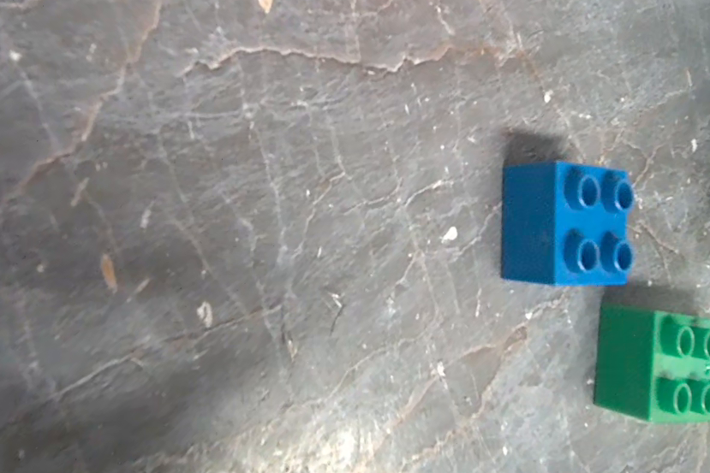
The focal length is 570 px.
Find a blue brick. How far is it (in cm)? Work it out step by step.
Pixel: (566, 205)
Opposite edges: (502, 222), (627, 224)
Size in the image = sqrt((627 - 502)^2 + (224 - 222)^2) = 125 px
Real size ≈ 3.7 cm
Distance = focal length * real size / size in the image = 570 * 3.7 / 125 = 16.9 cm
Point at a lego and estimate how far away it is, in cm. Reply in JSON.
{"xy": [675, 362], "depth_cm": 18.2}
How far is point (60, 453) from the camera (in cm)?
10.7
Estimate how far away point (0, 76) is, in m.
0.104
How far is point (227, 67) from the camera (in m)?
0.127
